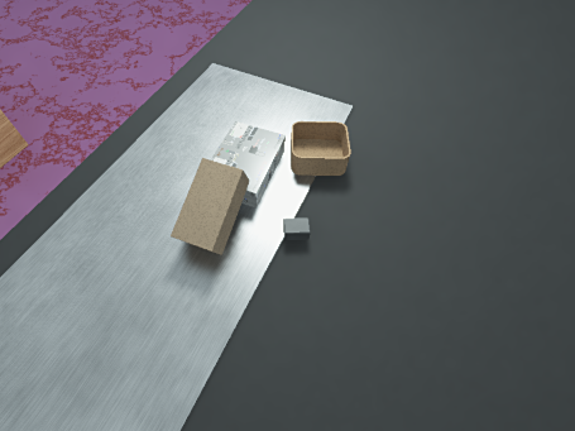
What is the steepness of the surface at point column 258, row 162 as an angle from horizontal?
0°
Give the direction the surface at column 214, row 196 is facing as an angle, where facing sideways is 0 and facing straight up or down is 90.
67°
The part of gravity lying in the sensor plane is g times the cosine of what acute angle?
57°
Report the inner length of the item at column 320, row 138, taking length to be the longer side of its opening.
3 inches
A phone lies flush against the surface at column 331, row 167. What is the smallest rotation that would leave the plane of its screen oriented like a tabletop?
90°
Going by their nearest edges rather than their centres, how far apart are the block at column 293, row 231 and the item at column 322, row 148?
3 inches
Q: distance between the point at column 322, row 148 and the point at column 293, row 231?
6 inches
